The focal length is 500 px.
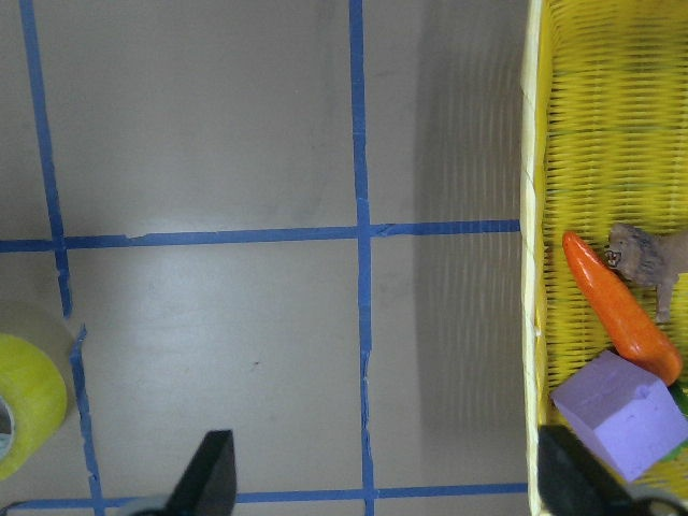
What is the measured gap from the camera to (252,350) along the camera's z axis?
0.417 meters

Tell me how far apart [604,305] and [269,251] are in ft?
0.855

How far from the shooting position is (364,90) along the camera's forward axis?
1.226 feet

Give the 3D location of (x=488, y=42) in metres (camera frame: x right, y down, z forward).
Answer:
(0.105, -0.160, 0.367)

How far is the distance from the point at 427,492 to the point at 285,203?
11.24 inches

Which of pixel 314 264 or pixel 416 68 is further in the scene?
pixel 314 264

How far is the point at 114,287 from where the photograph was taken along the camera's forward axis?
0.406 metres

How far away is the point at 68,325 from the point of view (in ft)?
1.357

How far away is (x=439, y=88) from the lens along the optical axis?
374mm

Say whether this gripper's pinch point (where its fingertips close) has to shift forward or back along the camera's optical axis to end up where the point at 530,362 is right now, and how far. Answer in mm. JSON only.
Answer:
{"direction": "forward", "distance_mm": 179}

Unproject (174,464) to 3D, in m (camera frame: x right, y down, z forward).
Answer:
(-0.151, 0.182, 0.440)

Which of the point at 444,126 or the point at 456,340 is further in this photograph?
the point at 456,340

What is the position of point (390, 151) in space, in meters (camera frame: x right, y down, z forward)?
(0.035, -0.083, 0.383)

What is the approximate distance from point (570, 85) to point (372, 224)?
0.580 ft

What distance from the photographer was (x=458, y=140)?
0.382 m

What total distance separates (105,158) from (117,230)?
56 millimetres

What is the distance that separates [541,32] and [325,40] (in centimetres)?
14.9

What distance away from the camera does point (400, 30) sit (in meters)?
0.365

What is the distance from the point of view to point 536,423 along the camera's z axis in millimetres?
350

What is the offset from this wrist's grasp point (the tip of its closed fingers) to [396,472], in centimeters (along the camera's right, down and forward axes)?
(3.3, 13.1, 28.2)

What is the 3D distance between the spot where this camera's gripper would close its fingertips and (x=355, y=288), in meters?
0.248

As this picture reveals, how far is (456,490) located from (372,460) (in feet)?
0.268

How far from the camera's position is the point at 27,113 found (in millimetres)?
376

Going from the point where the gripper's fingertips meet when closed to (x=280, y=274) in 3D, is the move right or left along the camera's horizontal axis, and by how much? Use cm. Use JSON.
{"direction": "left", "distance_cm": 6.5}
